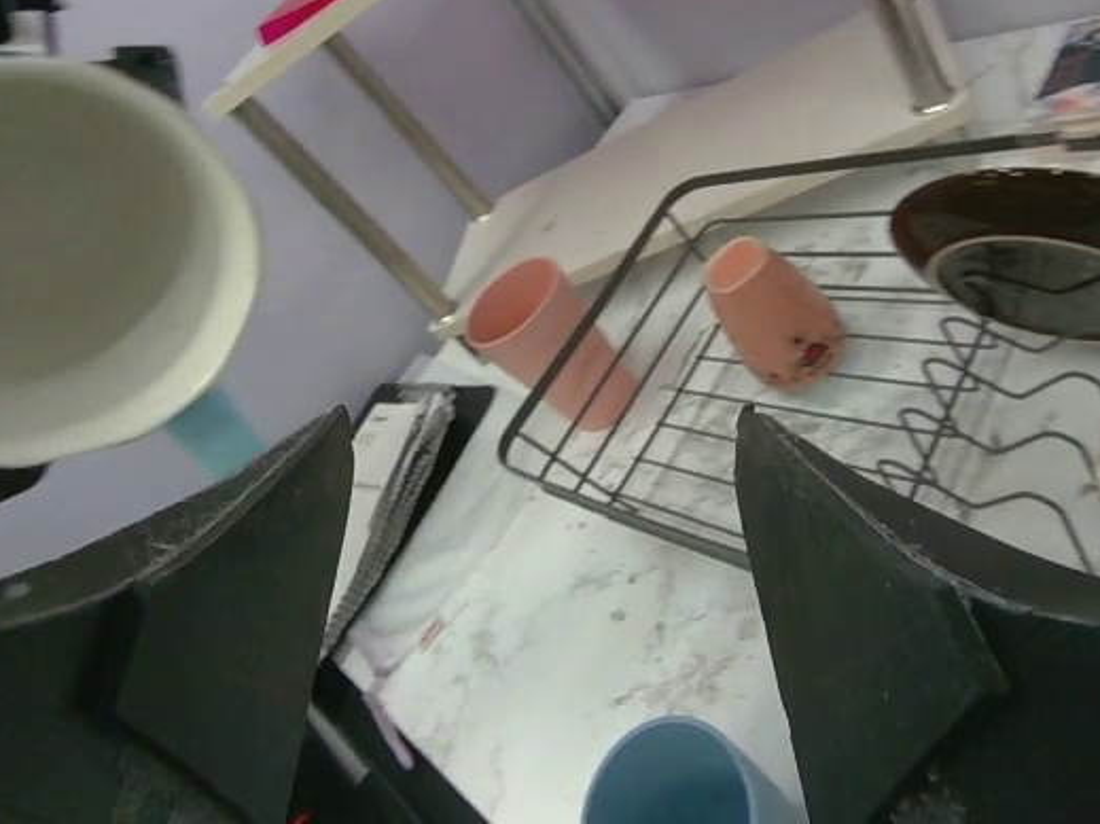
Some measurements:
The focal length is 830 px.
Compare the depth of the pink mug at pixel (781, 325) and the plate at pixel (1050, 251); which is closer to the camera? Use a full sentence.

Depth-wise, of the pink mug at pixel (781, 325) and the plate at pixel (1050, 251), the nearer is the plate.

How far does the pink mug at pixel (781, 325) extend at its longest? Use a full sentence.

In the real world, the longest dimension of the pink mug at pixel (781, 325) is about 10.4 cm.

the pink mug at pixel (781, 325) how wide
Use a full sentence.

The width across the pink mug at pixel (781, 325) works out to 6.1 cm.

